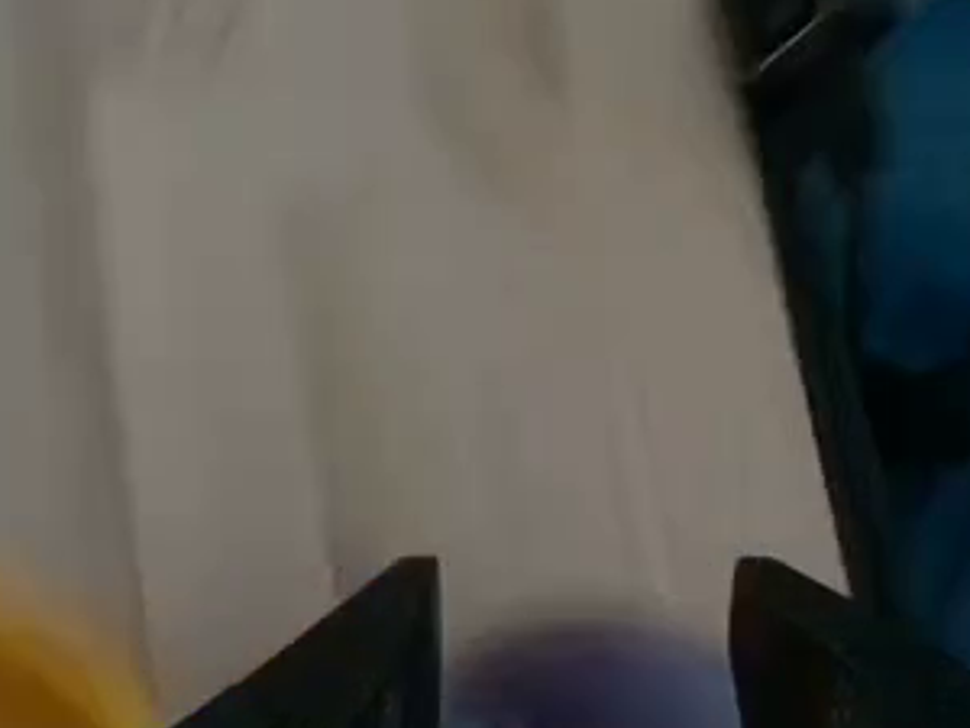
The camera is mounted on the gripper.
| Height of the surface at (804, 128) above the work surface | 19mm |
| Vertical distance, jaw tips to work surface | 168mm |
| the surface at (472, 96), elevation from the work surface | 0mm |
